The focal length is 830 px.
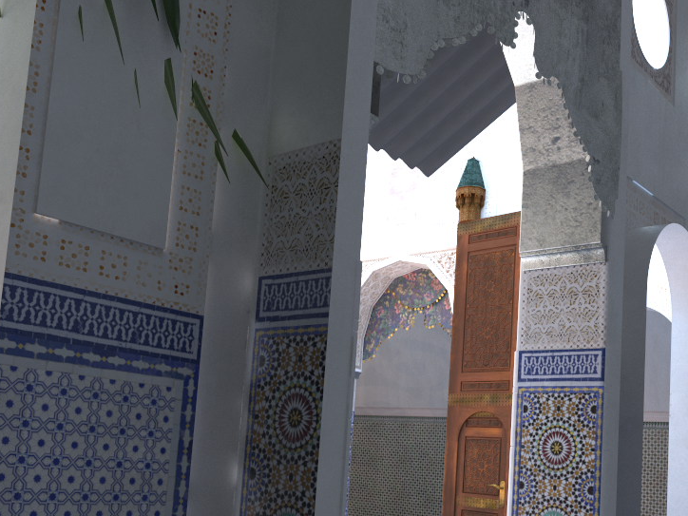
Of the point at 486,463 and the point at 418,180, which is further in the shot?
the point at 418,180

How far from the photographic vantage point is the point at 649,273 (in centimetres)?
469

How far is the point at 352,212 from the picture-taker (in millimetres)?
1546

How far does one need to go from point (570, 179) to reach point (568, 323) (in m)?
0.43

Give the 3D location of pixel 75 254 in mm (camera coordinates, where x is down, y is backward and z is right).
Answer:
(-5, -1430, -455)

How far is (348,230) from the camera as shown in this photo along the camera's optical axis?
1.53 metres

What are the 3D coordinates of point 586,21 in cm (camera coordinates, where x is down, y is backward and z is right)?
(-64, -236, 66)

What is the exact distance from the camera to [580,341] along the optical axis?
94.3 inches

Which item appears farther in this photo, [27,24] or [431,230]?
[431,230]

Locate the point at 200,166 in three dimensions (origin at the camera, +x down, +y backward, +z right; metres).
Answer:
(-0.17, -1.66, -0.28)

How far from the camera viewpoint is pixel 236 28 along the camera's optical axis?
179 cm

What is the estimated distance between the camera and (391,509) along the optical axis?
324 inches

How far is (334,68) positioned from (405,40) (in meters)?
0.15

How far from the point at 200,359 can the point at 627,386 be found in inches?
72.1

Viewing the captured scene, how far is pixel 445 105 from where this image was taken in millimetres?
3202

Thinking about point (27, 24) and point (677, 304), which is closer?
point (27, 24)

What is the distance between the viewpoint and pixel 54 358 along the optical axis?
1.38m

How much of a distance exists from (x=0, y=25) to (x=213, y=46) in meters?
0.47

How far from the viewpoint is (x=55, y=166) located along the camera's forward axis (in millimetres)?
1417

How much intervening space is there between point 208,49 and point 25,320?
2.21ft

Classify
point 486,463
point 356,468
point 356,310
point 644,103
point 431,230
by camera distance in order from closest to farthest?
1. point 356,310
2. point 644,103
3. point 486,463
4. point 431,230
5. point 356,468

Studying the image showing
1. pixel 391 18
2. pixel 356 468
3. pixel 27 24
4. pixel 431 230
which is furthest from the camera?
pixel 356 468

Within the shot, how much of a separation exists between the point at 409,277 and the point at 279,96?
14.5ft
